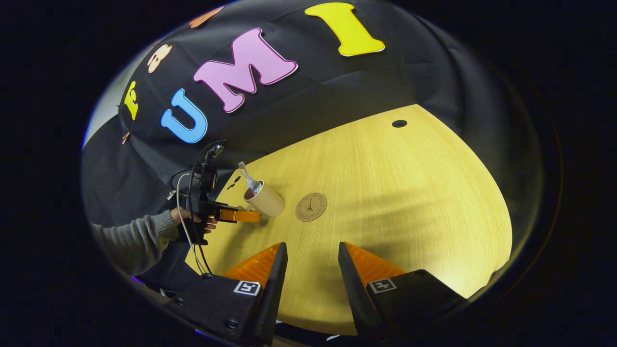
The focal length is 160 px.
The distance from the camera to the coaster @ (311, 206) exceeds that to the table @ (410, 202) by 0.133 m.
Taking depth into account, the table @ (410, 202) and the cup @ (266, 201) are 0.327 m apart.
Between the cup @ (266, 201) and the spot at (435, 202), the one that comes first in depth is the spot at (435, 202).
